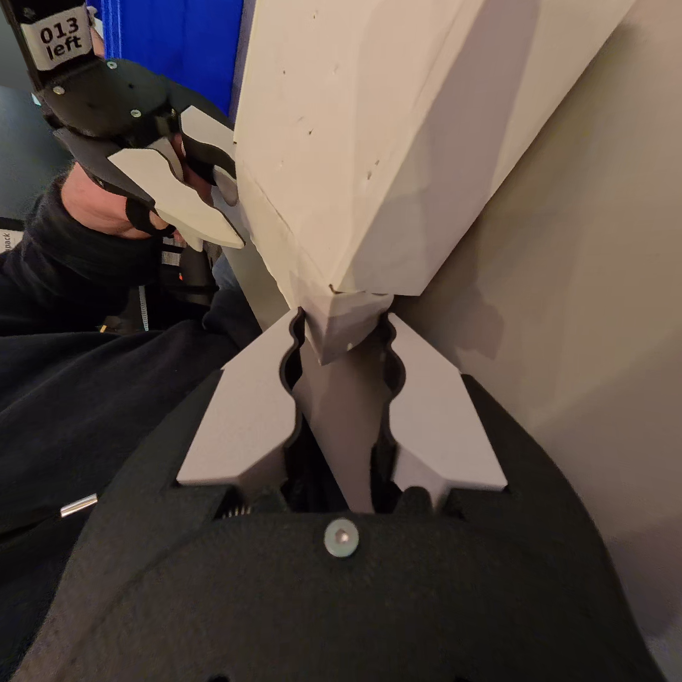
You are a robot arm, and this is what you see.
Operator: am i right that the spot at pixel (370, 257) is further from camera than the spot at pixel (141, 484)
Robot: Yes.
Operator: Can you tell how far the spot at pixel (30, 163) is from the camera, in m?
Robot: About 2.391 m.
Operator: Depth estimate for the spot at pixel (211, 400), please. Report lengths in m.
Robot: About 0.082 m.
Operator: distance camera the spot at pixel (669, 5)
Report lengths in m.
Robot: About 0.078 m.
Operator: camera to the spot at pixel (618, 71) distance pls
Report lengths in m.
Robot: About 0.086 m.
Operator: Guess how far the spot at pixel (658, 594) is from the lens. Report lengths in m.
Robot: About 0.085 m.
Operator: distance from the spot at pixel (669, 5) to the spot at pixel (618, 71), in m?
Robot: About 0.014 m.
